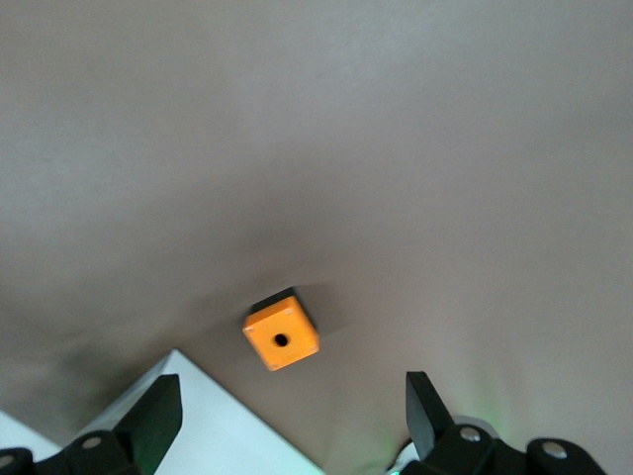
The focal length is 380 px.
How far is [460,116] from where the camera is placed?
477 millimetres

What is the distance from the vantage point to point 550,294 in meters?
0.561

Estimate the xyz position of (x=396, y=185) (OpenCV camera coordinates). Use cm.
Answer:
(10.2, -7.1, 50.7)

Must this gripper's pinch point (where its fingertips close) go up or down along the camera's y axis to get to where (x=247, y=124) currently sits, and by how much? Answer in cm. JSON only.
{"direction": "up", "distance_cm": 20.4}

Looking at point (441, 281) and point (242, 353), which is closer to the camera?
point (441, 281)

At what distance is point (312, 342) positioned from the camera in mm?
513

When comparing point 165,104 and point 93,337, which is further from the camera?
point 93,337

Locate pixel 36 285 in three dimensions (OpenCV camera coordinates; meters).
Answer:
(-0.414, 0.068, 0.554)

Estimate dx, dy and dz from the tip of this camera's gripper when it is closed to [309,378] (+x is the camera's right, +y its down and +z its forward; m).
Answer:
(-0.005, 0.163, 0.446)

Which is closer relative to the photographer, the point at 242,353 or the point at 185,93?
the point at 185,93

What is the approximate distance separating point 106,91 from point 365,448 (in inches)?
26.48

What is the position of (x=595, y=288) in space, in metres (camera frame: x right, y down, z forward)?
(0.407, 0.073, 0.557)

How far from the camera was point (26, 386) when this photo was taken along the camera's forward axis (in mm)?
613

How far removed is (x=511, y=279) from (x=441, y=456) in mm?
520

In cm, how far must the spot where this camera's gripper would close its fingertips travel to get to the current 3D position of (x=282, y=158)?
37.1

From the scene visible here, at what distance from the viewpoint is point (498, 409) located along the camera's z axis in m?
0.632

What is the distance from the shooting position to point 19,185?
50.6 cm

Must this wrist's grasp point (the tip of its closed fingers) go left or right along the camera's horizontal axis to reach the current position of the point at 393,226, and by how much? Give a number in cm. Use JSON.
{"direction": "right", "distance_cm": 11.2}

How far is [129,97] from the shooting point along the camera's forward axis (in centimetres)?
47.0

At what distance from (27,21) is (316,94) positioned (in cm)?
34.5

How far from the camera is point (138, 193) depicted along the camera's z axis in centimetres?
51.0

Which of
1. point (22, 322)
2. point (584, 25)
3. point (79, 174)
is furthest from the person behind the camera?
point (22, 322)

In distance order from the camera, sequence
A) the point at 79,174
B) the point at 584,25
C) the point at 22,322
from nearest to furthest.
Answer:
the point at 584,25 → the point at 79,174 → the point at 22,322

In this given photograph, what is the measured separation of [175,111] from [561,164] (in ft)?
1.643

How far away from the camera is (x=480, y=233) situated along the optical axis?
52.9 cm

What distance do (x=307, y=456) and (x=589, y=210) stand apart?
593 millimetres

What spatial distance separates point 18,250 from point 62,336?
5.72 inches
